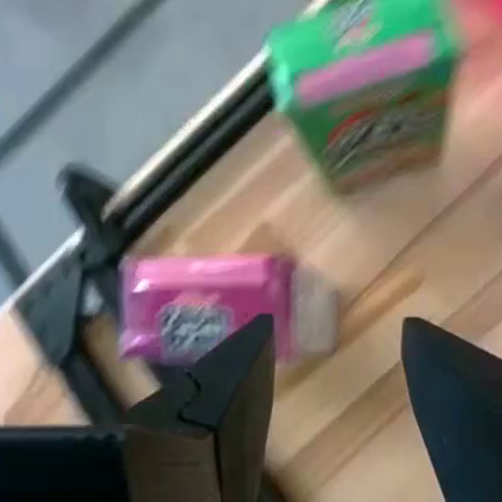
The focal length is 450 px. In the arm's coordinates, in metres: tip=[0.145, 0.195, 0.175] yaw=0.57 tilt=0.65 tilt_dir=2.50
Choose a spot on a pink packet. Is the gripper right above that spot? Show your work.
Pink packet: pixel (209, 303)
Where the gripper would land: (391, 357)
Gap right in the picture ≈ -0.057 m
Gap up in the picture ≈ 0.016 m
Picture right, in the arm's axes = (cos(yaw), sin(yaw)) = (cos(0.57), sin(0.57)) = (0.842, 0.540)
Picture up, in the arm's axes = (-sin(yaw), cos(yaw)) = (-0.540, 0.842)
Move = gap right × picture right + gap up × picture up = -0.057 × (0.842, 0.540) + 0.016 × (-0.540, 0.842) = (-0.057, -0.017) m
New position = tip + move = (0.145, 0.195) + (-0.057, -0.017) = (0.088, 0.178) m
Length of the move = √((-0.057)² + (-0.017)²) = 0.059 m
Lined up (within 0.02 m)? 0.059 ≥ 0.02, so no
